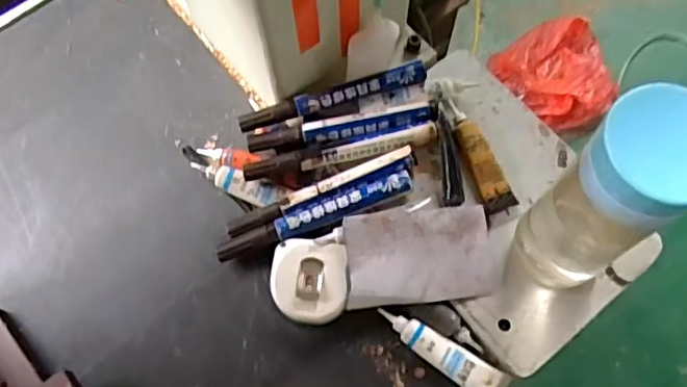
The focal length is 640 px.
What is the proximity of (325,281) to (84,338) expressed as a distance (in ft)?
0.66

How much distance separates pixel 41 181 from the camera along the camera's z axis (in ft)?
1.84

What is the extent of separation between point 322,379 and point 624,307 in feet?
3.23

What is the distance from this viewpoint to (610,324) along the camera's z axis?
4.169 feet

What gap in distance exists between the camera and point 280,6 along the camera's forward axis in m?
0.44

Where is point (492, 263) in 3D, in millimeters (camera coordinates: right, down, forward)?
(118, 56, 502)

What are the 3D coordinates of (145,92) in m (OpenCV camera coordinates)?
(-0.183, -0.094, 0.587)

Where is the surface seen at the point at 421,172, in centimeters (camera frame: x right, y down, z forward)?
(6.6, -1.8, 54.3)

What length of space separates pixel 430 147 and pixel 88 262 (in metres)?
0.30

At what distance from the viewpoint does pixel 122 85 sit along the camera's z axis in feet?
1.94

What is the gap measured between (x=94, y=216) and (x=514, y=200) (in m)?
0.36

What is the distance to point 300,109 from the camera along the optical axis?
53.2cm

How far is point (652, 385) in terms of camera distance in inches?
48.77

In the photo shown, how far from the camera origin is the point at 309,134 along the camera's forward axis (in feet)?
1.78

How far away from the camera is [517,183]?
1.750 ft

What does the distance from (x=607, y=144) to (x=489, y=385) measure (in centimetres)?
23.3

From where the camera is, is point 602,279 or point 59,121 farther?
point 59,121

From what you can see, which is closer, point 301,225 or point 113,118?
point 301,225

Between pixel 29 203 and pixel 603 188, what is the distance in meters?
0.46

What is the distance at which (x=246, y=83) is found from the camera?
0.59m

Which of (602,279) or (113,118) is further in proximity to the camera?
(113,118)

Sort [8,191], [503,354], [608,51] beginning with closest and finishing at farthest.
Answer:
[503,354], [8,191], [608,51]

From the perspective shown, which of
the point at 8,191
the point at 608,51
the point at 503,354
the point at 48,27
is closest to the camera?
the point at 503,354
